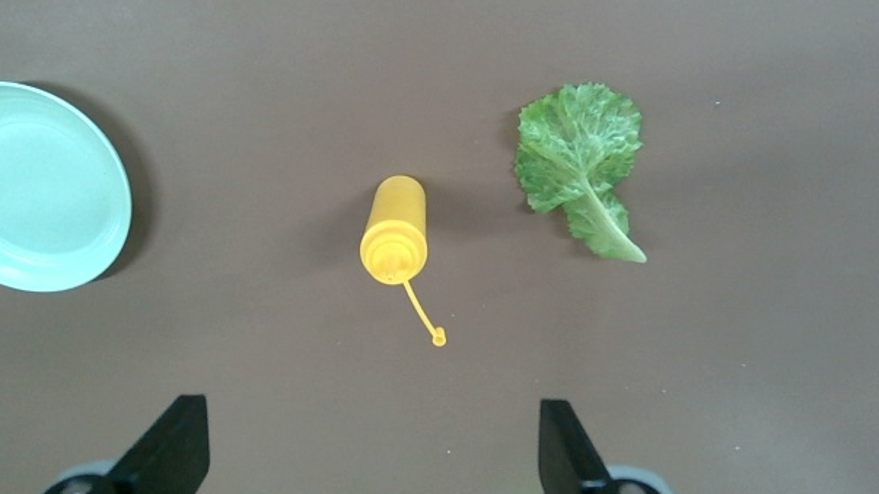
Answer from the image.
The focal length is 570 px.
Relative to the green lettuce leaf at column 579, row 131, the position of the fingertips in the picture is lower.
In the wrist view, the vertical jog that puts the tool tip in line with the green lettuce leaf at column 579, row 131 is 8.6 cm up.
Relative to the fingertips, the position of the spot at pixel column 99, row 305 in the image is higher.
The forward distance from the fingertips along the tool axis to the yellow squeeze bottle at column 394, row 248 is 22.3 cm.
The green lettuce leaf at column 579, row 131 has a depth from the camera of 49.2 cm.
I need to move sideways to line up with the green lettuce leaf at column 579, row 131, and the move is 15.6 cm right.
